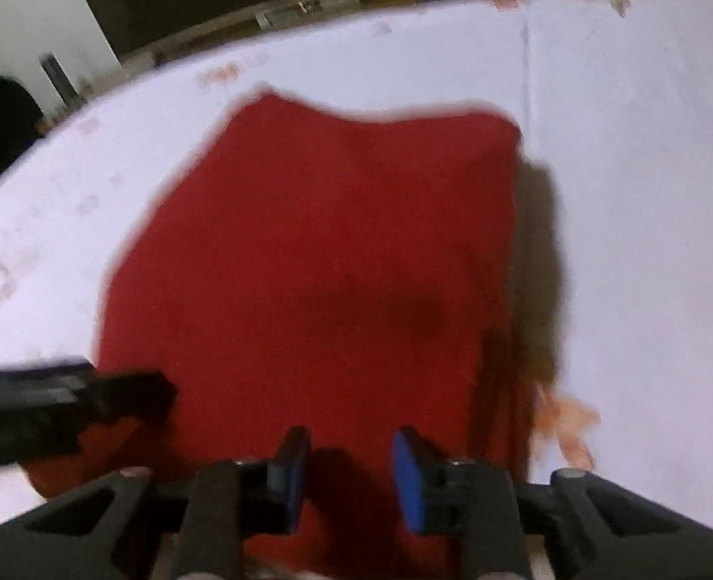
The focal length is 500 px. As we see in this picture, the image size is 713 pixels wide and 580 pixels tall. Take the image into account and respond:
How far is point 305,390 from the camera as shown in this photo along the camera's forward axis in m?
0.183

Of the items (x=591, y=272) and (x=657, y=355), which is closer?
(x=657, y=355)

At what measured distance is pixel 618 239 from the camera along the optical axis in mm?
241

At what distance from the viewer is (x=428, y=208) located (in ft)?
0.705

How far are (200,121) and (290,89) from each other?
0.355ft

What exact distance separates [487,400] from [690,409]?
0.087 m

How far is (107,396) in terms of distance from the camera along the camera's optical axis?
0.575 feet

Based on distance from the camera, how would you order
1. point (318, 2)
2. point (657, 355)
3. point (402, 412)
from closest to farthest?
1. point (402, 412)
2. point (657, 355)
3. point (318, 2)

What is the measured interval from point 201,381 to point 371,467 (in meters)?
0.088

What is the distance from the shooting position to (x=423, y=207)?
216mm

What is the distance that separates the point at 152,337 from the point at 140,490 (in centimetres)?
15.5

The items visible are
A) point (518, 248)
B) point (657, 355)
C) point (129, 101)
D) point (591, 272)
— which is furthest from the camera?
point (129, 101)

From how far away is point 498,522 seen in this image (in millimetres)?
72

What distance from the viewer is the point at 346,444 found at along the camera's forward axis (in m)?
0.164

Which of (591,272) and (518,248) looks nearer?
(591,272)

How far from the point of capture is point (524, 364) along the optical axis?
0.208 meters

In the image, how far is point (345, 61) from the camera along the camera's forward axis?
0.529 m

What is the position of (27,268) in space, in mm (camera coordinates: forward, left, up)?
(435, 331, 26)

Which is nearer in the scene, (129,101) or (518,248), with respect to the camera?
(518,248)

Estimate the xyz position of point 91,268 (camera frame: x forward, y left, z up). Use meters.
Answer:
(0.386, 0.222, 0.020)

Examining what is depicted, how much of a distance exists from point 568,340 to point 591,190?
0.114 m

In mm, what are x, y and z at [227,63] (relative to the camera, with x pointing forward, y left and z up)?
(666, 185, 328)

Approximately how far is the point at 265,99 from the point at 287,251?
0.188 m
